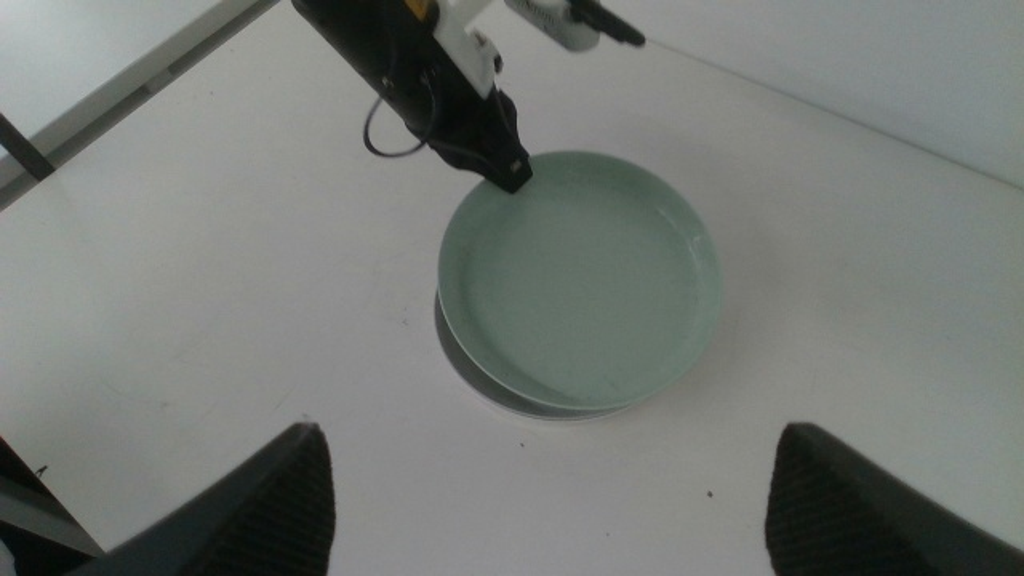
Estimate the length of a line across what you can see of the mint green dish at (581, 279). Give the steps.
Actual size ≈ 18.5 cm
Edge pixels: (458, 343), (700, 222)
Apparent size = √((700 - 458)² + (343 - 222)²) = 271 px
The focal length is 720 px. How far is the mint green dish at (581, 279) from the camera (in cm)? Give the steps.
Distance from the camera = focal length × actual size / apparent size = 720 × 18.5 / 271 = 49.2 cm
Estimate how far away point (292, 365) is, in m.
0.527
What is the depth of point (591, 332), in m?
0.479
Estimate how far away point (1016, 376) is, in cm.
46.9
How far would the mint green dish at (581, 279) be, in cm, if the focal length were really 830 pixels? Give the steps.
Distance from the camera = focal length × actual size / apparent size = 830 × 18.5 / 271 = 56.7 cm
